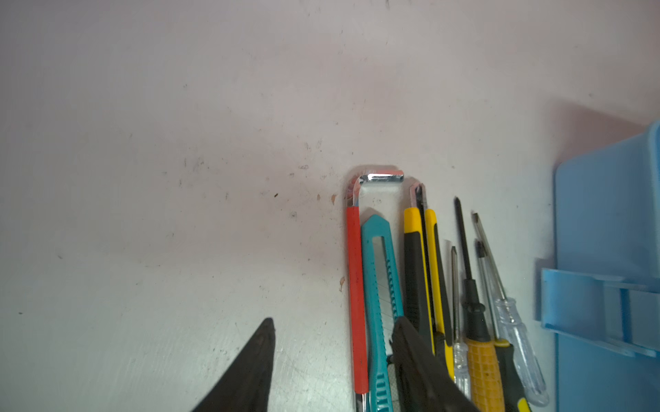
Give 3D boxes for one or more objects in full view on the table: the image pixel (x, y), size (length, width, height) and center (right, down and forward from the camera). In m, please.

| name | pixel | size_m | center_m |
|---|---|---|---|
| screwdriver | [528, 368] | [0.142, 0.018, 0.017] | [0.144, 0.076, 0.192] |

